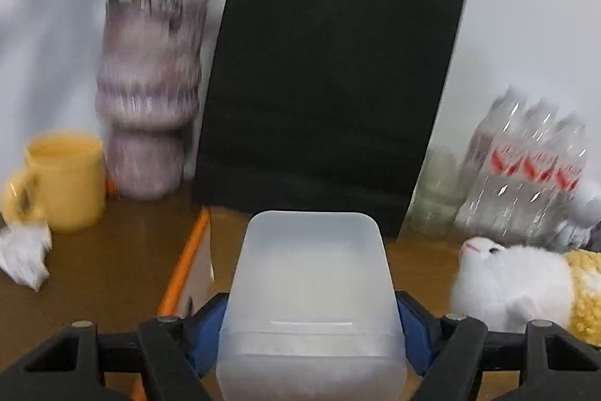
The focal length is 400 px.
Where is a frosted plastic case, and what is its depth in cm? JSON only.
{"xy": [310, 329], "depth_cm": 11.5}
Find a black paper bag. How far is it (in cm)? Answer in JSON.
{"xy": [331, 62], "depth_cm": 40.0}
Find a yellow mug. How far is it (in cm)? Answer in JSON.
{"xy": [58, 189], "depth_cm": 34.1}
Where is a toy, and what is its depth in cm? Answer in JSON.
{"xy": [504, 286], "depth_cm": 16.3}
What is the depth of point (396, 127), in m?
0.42
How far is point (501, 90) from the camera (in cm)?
51.8
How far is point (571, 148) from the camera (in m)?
0.51
